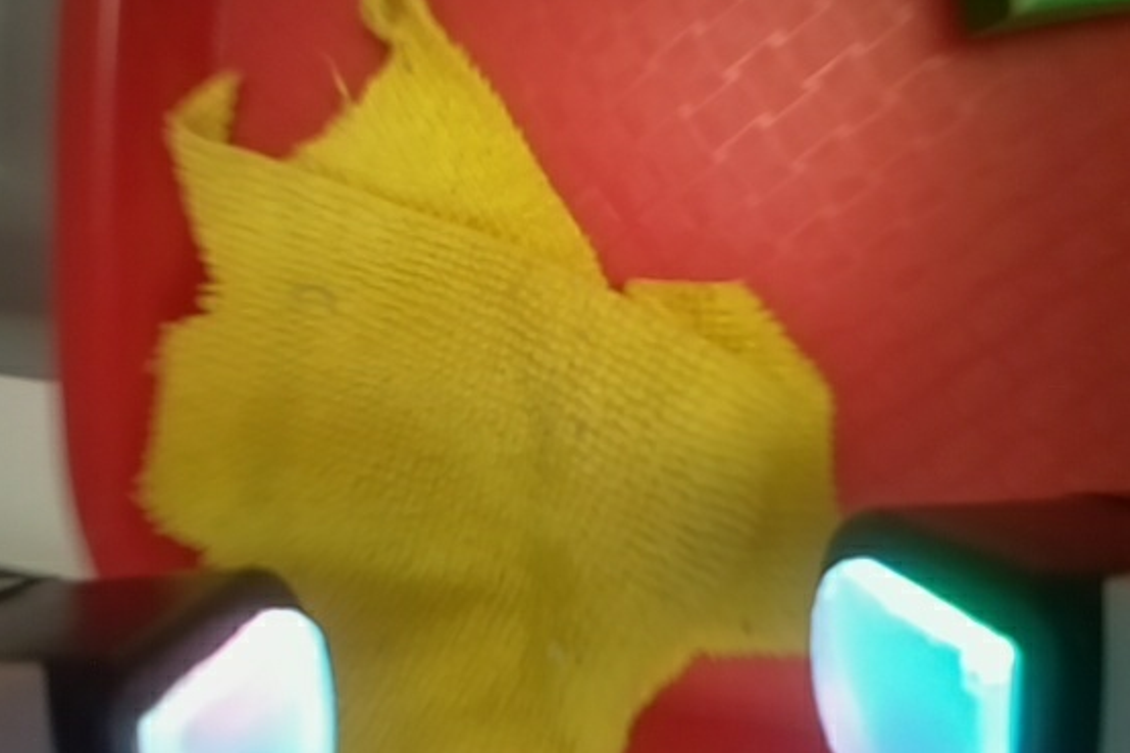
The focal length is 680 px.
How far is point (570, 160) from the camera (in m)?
0.097
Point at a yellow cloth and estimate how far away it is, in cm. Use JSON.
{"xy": [537, 486], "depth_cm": 9.8}
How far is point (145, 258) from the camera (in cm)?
9.7
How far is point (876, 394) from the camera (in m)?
0.101
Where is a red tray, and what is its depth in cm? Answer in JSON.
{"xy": [1000, 231], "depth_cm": 9.4}
